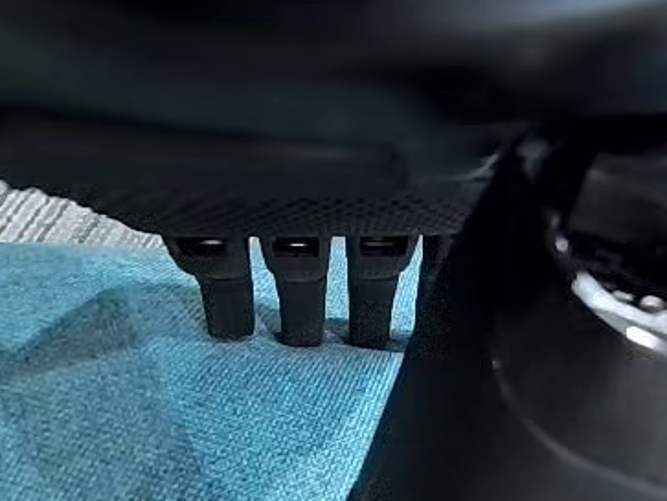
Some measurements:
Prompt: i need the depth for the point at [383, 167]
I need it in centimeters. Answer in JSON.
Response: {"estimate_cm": 6.4}

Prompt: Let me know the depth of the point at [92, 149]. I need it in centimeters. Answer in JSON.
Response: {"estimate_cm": 6.4}

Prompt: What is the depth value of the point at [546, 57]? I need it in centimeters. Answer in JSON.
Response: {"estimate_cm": 5.0}

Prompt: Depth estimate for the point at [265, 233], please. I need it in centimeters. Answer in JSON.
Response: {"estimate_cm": 9.2}

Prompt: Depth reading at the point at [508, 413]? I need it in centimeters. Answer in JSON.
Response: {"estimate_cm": 6.4}

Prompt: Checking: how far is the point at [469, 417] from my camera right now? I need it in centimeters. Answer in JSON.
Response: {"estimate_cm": 6.7}

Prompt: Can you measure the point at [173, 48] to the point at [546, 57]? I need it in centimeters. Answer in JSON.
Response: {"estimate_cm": 3.4}

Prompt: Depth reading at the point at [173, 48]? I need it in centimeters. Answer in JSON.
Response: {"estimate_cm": 5.5}

